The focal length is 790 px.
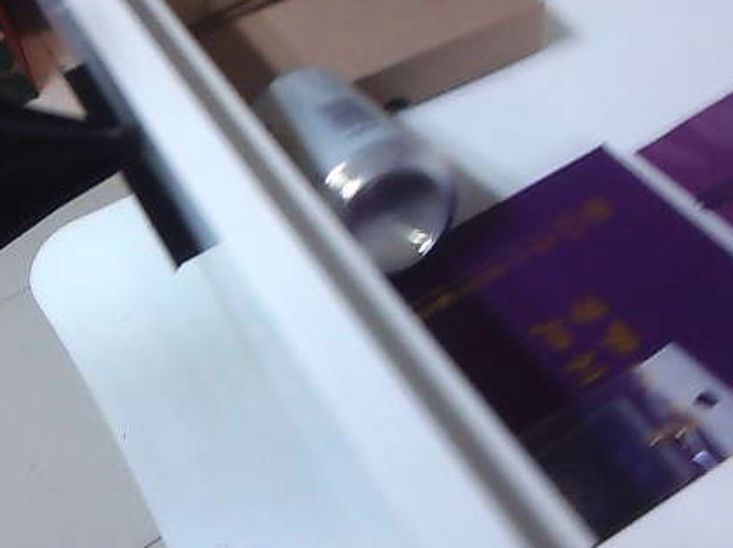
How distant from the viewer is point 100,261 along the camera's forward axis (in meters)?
0.594

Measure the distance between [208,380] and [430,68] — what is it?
25.5cm

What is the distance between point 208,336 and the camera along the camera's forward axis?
0.552 metres

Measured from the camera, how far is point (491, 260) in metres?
0.343

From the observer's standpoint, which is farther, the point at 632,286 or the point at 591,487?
the point at 632,286

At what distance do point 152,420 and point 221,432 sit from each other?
4.9cm

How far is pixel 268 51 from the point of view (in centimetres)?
42.0

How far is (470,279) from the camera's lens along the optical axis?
33.9 cm

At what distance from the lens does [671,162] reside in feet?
1.297

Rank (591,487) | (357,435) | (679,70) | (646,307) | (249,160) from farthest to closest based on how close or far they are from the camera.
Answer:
(679,70) → (646,307) → (591,487) → (249,160) → (357,435)

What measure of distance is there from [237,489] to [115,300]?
17.7 centimetres

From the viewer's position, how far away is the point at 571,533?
0.189 metres

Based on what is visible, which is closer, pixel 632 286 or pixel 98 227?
pixel 632 286

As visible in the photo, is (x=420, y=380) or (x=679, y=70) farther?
(x=679, y=70)

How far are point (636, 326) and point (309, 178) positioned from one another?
0.140 m

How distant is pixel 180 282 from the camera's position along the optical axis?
57.9 centimetres

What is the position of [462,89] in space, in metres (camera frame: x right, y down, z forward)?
(0.052, -0.102, 0.438)

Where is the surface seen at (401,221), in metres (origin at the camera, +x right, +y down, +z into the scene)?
(0.014, -0.021, 0.318)

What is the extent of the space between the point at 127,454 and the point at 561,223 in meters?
0.317

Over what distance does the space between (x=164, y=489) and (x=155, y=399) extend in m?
0.064

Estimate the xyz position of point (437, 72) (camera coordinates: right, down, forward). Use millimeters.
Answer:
(38, -108, 424)

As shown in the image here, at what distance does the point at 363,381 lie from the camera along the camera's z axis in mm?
197

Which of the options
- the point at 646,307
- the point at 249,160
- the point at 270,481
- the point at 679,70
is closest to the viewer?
the point at 249,160
